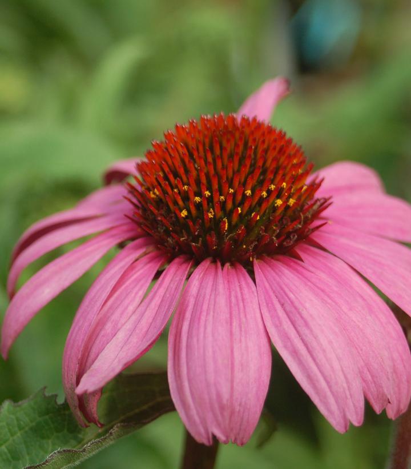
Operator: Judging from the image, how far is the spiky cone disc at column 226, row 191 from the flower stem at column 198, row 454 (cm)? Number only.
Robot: 4.6
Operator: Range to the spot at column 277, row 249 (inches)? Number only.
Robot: 6.3
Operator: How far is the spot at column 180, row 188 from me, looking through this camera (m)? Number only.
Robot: 0.165
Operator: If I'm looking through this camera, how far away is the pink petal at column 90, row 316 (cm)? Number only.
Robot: 14.9
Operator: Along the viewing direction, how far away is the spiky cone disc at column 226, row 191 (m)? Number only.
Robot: 0.164
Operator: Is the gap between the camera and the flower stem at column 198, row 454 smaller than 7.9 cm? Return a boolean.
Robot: False
